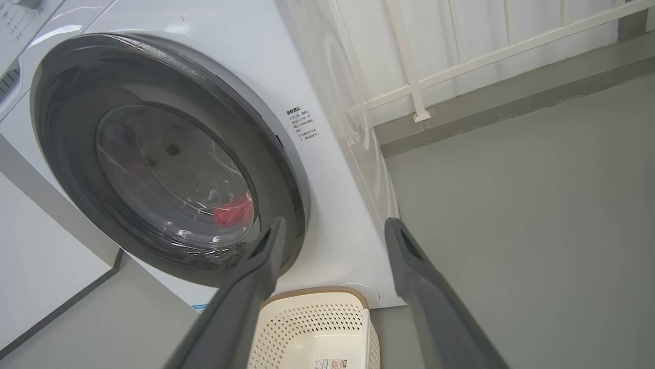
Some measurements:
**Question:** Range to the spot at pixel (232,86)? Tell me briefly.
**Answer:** About 292 millimetres.

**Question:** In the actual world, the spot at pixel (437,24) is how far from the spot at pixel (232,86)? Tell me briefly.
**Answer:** approx 1000 millimetres

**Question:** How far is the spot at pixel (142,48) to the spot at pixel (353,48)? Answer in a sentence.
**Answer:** That's roughly 924 millimetres.

